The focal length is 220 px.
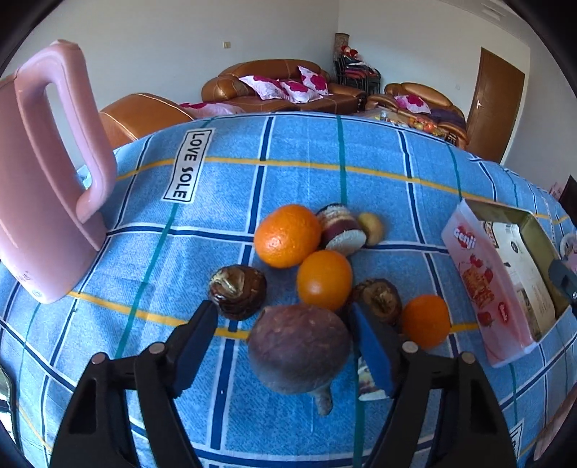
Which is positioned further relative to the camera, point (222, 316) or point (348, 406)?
point (222, 316)

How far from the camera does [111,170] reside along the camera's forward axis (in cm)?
13.1

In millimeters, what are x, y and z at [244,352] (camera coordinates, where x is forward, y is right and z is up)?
(119, -22, -63)

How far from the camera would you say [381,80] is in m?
2.75

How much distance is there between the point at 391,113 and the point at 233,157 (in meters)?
2.17

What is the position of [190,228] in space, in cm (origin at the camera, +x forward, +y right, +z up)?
(17.9, -7.9, 1.5)

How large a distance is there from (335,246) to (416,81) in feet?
13.60

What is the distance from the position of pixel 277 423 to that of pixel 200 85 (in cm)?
253.2

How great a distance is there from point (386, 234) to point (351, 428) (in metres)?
0.16

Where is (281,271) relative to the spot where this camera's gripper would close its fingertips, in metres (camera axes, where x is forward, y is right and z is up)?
(0.026, 0.000, 0.017)

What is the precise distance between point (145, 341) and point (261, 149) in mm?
198

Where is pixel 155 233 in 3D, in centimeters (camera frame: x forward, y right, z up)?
(17.5, -11.3, 1.1)

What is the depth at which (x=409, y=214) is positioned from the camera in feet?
0.63

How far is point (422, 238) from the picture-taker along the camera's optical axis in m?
0.18

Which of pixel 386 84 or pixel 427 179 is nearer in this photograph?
pixel 427 179

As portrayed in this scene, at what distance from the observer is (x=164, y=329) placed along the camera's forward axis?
123mm

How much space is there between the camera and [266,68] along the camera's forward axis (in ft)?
6.18

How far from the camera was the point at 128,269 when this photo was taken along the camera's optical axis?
154 mm

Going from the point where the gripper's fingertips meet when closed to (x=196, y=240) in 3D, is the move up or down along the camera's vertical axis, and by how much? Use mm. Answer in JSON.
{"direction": "up", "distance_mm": 39}

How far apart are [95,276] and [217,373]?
5.90 inches

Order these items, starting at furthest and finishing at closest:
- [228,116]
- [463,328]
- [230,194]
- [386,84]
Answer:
[386,84]
[228,116]
[230,194]
[463,328]

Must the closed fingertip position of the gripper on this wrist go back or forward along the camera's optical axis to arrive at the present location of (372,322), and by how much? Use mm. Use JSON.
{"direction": "back", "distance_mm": 45}

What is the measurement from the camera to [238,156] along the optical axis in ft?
0.67

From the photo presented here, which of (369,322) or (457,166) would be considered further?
(457,166)

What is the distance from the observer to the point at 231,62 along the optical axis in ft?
5.79

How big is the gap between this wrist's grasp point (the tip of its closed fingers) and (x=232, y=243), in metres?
0.07

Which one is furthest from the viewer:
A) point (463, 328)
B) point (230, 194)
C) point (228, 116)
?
point (228, 116)
